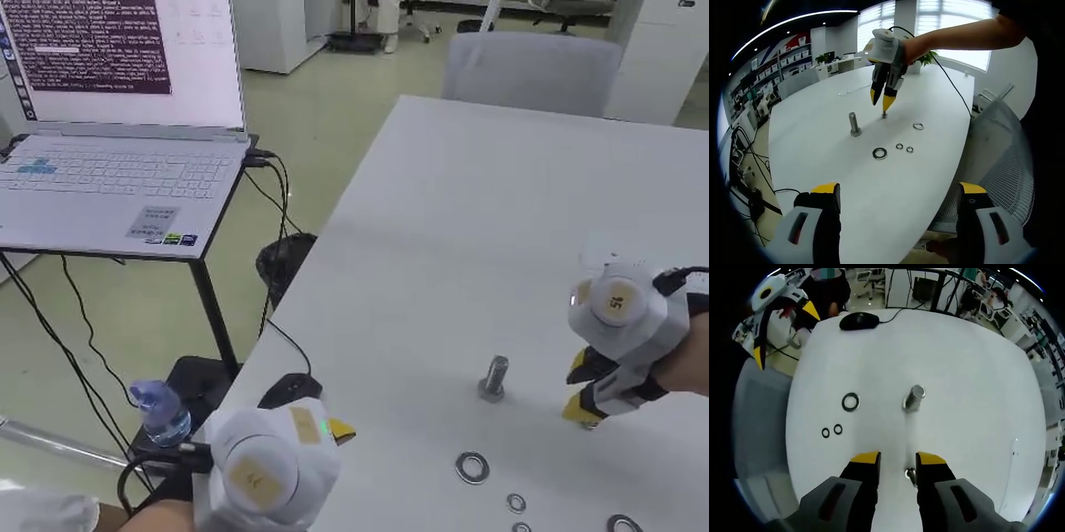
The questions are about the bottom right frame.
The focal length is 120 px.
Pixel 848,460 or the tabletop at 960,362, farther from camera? Probably the tabletop at 960,362.
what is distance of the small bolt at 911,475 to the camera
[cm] I'd estimate 15.9 cm.
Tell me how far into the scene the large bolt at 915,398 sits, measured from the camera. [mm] Approximately 140 mm.
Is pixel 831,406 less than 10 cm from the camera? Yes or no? No.
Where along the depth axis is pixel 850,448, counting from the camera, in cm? Estimated at 17.5 cm.
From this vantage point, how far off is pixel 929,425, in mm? It's about 189 mm away.
